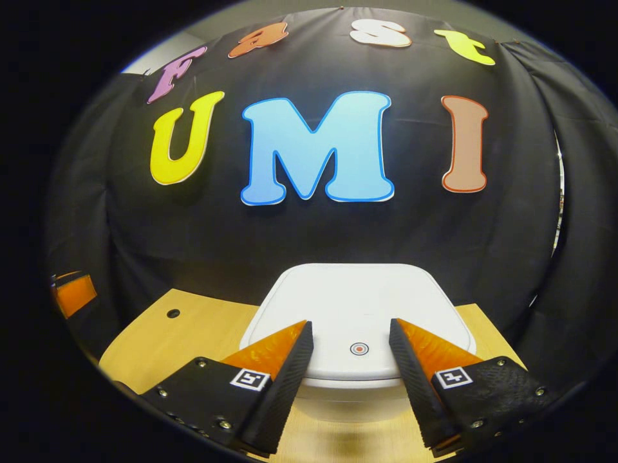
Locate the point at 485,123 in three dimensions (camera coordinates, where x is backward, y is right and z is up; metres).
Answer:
(-0.310, 0.434, 0.336)

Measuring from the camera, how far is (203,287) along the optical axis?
60.7 cm

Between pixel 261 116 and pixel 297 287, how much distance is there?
1.380 ft

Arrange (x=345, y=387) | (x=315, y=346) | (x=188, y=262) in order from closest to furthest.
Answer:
(x=345, y=387) < (x=315, y=346) < (x=188, y=262)

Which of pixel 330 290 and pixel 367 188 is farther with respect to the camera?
pixel 367 188

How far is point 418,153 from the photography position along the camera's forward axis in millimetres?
375

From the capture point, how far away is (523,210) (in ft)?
1.115

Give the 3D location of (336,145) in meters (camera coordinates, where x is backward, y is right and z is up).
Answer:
(-0.384, 0.048, 0.201)

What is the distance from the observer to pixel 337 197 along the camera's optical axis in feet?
1.364

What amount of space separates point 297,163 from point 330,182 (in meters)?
0.085

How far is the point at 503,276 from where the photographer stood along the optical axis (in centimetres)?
41.3

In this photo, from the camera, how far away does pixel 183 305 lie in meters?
0.580

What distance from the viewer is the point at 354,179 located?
0.397 metres

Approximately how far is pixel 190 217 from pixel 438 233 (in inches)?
26.05

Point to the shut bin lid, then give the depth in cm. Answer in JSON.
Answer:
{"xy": [357, 301], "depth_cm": 19.7}

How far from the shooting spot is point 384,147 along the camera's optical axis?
1.255ft

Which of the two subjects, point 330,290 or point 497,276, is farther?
point 497,276

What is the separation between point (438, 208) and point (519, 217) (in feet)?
0.979
